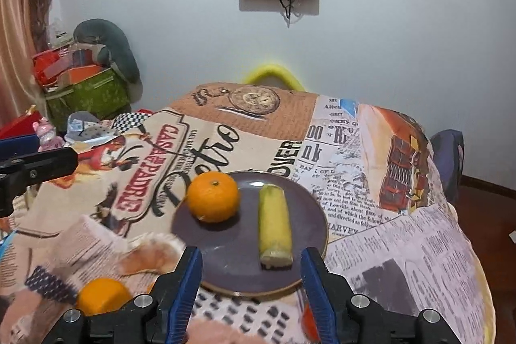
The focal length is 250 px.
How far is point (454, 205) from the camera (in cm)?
109.0
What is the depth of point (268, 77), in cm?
125.4
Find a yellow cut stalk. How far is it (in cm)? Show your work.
Position in the image: (275, 238)
Endpoints: (259, 226), (290, 225)
Apparent span = √((290 − 259)² + (226 − 225)²) = 31 px
True span ≈ 3.6 cm
Depth = focal length × true span ÷ apparent span = 250 × 3.6 ÷ 31 = 29.0 cm
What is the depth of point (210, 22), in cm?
114.0
